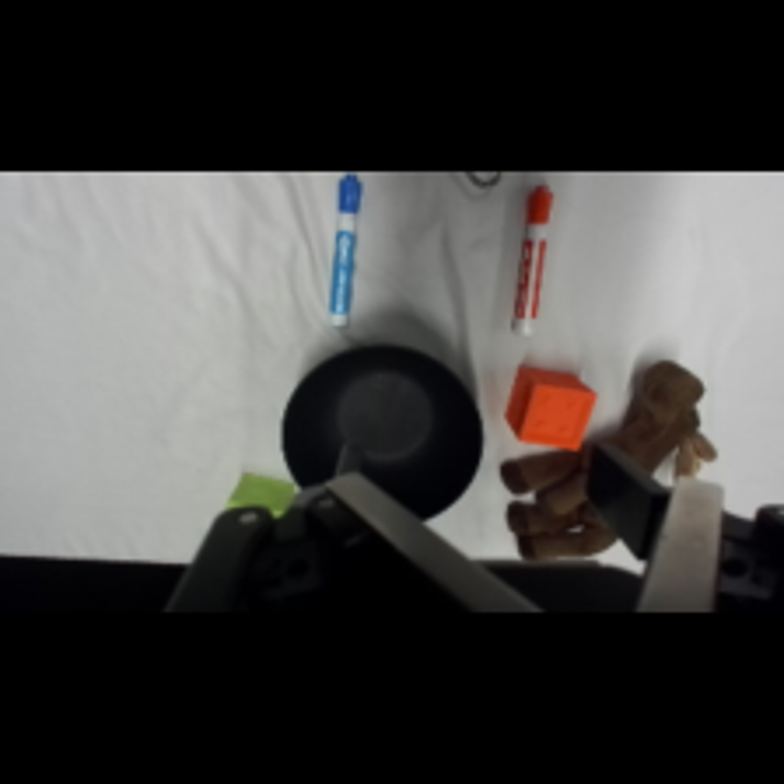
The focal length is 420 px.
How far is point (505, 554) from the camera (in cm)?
47.9
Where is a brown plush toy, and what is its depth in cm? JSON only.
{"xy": [565, 495], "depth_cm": 42.0}
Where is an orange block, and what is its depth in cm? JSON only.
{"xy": [551, 407], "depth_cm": 36.9}
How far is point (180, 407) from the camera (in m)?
0.420
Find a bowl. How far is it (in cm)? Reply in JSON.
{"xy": [383, 425], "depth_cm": 42.1}
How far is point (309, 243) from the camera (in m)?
0.369
